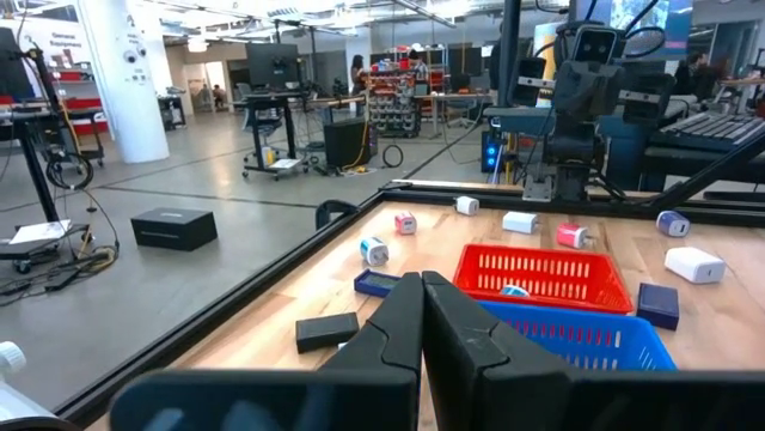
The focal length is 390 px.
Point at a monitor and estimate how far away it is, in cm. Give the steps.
Pixel: (271, 58)
Endpoints: (249, 66), (298, 66)
Apparent size = 298 − 249 = 49 px
Real size ≈ 46.5 cm
Distance = focal length × real size ÷ apparent size = 390 × 46.5 ÷ 49 = 370.1 cm
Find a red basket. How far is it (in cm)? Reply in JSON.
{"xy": [569, 279], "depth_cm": 43.0}
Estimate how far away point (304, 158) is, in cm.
453.7
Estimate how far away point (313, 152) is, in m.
4.647
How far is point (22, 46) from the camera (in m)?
2.612
